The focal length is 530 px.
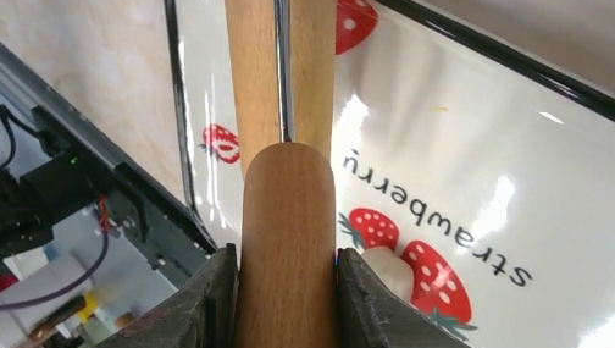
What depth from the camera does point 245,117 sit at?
0.206 m

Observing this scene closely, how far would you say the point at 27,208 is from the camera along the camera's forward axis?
20.31 inches

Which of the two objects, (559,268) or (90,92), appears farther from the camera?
(90,92)

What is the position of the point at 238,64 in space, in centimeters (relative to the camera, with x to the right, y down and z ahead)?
(-2.5, -4.0, 19.3)

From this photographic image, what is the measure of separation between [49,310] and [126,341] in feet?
2.827

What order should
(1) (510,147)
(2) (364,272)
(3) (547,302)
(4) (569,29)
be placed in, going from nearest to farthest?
(2) (364,272), (4) (569,29), (1) (510,147), (3) (547,302)

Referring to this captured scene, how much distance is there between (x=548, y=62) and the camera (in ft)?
0.569

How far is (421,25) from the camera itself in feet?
0.680

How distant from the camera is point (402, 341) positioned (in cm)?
8.3

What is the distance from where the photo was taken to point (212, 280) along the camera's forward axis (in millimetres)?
112

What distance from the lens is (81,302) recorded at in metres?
0.870

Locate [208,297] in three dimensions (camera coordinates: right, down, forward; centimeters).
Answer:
(-1.9, 2.4, 10.2)

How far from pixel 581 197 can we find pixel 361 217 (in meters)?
0.122

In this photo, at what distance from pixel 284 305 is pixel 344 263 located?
0.019 meters

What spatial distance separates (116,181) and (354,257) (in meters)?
0.450

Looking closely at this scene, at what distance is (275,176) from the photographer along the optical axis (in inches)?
6.06

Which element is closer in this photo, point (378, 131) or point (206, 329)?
point (206, 329)

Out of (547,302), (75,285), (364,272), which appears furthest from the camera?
(75,285)

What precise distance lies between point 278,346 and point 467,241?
0.535 feet

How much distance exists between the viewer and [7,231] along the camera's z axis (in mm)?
493

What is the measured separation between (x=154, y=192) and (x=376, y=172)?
31.1 centimetres

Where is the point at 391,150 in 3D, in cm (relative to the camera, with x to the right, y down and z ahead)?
(4.0, -1.1, 25.5)

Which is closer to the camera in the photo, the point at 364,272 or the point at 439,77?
the point at 364,272
